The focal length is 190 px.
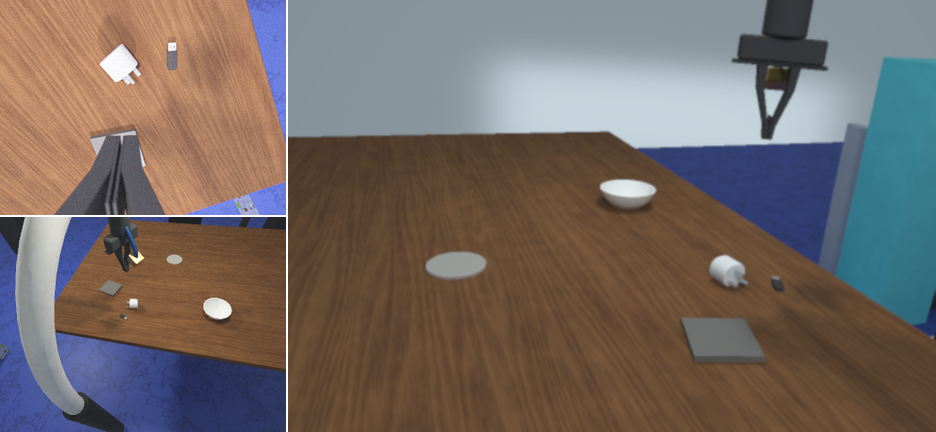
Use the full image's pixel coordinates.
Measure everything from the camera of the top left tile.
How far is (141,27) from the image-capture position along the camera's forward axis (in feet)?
0.94

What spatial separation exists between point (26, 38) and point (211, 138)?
0.37 metres

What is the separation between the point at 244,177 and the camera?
0.42m

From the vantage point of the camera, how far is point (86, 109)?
1.147 feet

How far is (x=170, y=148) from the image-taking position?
0.39 metres

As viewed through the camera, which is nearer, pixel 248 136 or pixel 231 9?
pixel 231 9

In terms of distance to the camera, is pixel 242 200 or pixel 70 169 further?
pixel 242 200

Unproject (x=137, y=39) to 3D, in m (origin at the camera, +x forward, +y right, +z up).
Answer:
(0.294, -0.008, 0.105)

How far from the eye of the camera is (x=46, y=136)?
0.38 meters

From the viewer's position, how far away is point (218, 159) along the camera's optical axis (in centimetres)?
40.2

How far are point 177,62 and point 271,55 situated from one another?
47.42 inches

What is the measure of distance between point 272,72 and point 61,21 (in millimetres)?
1385

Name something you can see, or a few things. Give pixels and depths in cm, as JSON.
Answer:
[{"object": "plug", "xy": [120, 65], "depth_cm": 27.3}, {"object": "USB stick", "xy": [172, 56], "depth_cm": 29.7}]

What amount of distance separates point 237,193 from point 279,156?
0.13 m

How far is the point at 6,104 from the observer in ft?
1.14

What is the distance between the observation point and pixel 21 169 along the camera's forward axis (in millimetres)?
421

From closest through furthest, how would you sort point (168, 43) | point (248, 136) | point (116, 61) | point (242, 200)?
1. point (116, 61)
2. point (168, 43)
3. point (248, 136)
4. point (242, 200)

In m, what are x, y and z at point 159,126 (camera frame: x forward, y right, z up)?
(0.366, 0.032, -0.037)
